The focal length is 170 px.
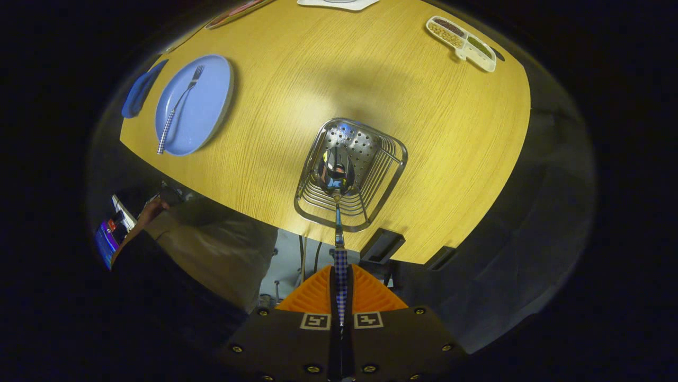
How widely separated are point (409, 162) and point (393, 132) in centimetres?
5.7

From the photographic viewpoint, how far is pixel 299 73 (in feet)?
0.567

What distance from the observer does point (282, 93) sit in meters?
0.187

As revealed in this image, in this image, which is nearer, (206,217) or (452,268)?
(206,217)

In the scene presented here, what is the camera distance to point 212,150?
0.725 ft

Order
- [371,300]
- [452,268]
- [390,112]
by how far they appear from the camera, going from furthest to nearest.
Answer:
[452,268], [390,112], [371,300]

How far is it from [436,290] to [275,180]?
2.511ft

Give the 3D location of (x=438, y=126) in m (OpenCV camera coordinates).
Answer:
(0.143, -0.123, 0.212)

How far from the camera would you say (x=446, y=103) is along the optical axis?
191 millimetres

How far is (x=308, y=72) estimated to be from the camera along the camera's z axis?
0.568 ft

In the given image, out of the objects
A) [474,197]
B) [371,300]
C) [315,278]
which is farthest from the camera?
[474,197]

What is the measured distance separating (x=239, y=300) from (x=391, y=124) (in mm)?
427

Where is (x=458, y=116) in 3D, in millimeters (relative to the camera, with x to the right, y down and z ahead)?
(184, -148, 201)

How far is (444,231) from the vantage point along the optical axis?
0.314 metres

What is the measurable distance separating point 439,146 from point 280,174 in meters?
0.250

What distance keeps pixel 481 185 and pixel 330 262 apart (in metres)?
1.356

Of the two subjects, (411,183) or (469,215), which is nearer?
(411,183)

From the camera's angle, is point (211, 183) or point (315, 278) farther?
point (211, 183)

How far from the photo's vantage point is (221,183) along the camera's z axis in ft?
0.830

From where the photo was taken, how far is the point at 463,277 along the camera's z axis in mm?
464

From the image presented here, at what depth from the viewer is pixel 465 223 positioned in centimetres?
30.5

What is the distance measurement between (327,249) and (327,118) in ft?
4.180

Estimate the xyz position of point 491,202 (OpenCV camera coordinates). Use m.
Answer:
(0.326, 0.013, 0.279)
